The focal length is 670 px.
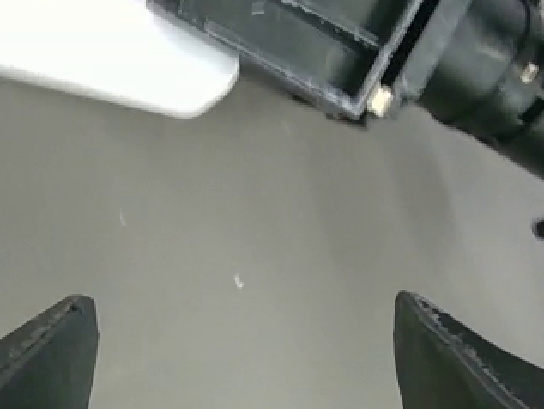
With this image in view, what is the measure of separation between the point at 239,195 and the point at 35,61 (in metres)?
0.123

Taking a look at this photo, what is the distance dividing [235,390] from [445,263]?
164 mm

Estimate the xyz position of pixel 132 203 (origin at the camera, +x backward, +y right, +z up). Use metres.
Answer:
(-0.281, -0.059, 0.000)

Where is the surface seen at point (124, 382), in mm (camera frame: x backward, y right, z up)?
(-275, -62, -74)

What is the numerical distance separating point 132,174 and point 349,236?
0.425 feet

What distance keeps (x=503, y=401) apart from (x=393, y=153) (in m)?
0.301

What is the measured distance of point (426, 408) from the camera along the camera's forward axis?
4.85 inches

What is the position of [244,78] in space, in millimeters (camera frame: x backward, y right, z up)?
(-320, -13, 60)

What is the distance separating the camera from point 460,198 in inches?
16.52

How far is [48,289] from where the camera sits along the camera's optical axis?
0.257 metres

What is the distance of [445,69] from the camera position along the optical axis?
25.6 cm

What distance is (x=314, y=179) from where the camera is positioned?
0.345 meters

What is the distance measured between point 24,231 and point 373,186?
0.632ft

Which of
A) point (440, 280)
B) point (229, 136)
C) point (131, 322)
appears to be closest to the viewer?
point (131, 322)

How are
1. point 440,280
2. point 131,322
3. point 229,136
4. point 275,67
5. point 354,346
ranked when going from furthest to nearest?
point 440,280
point 354,346
point 229,136
point 131,322
point 275,67

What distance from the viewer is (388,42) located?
0.766 feet

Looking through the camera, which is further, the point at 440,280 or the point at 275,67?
the point at 440,280

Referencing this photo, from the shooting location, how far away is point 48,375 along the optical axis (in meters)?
0.112

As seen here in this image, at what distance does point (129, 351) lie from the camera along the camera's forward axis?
10.91 inches

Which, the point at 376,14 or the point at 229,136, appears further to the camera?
the point at 229,136

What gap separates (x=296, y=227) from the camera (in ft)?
1.103

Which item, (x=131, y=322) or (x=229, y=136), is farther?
(x=229, y=136)

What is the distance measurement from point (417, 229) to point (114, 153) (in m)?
0.193
